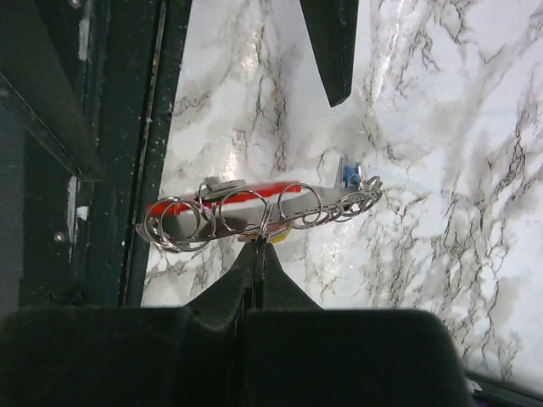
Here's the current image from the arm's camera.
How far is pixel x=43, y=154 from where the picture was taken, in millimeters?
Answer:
346
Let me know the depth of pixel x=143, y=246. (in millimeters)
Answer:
363
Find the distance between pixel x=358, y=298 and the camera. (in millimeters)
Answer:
335
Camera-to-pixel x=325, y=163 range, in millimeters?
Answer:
305
